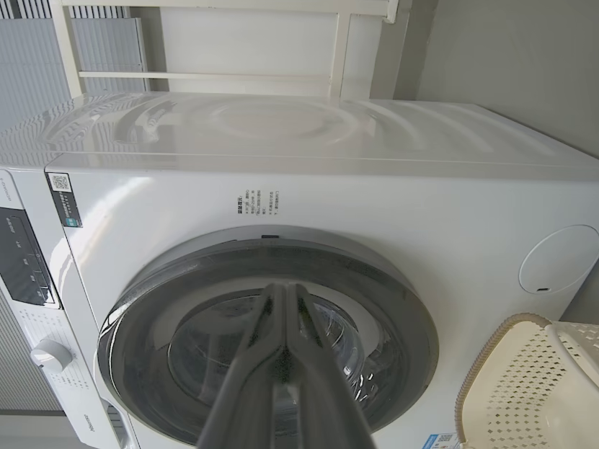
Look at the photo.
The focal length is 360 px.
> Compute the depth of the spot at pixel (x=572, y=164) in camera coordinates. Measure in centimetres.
Approx. 44.7 cm
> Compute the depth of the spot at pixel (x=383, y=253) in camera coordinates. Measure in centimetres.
Approx. 43.4 cm
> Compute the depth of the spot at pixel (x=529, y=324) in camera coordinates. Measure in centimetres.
Approx. 47.2 cm
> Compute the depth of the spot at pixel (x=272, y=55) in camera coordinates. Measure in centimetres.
Approx. 101.9 cm
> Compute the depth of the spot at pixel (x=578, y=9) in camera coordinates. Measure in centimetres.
Approx. 51.7 cm
